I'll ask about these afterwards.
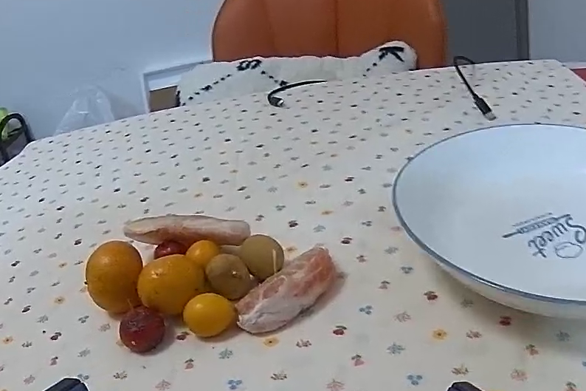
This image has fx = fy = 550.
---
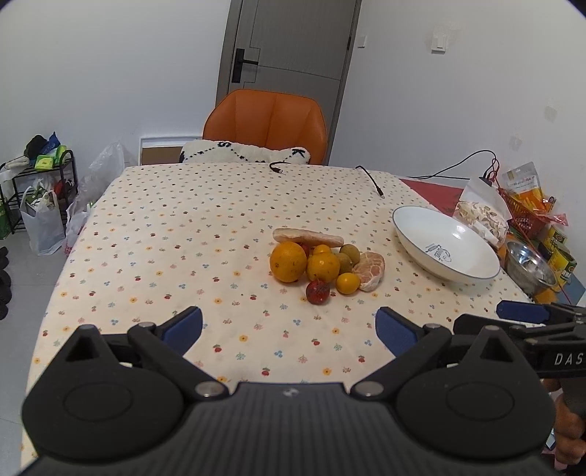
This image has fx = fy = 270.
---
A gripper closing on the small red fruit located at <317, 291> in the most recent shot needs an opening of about 0.026 meters.
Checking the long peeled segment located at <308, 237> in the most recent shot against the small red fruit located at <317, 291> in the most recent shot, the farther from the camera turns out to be the long peeled segment.
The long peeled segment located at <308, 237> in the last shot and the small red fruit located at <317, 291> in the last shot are 0.081 meters apart.
